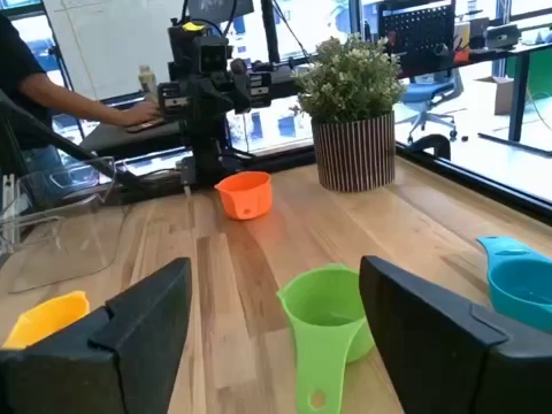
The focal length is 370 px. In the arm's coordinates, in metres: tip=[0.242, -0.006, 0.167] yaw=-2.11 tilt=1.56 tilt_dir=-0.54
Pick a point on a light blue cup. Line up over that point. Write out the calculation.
Light blue cup: pixel (538, 291)
Spot straight below the gripper: below the image
Offset right in the image ≈ 0.213 m
Offset up in the image ≈ 0.173 m
Image right, in the arm's axes = (cos(yaw), sin(yaw)) = (cos(-2.11), sin(-2.11)) = (-0.513, -0.858)
Image up, in the arm's axes = (-sin(yaw), cos(yaw)) = (0.858, -0.513)
Move = offset right * image right + offset up * image up = 0.213 * (-0.513, -0.858) + 0.173 * (0.858, -0.513) = (0.039, -0.272) m
Target = tip + move = (0.242, -0.006) + (0.039, -0.272) = (0.281, -0.278) m
Length of the move = sqrt(0.039^2 + (-0.272)^2) = 0.275 m
Lined up before the move (within 0.02 m)? 0.275 >= 0.02, so no
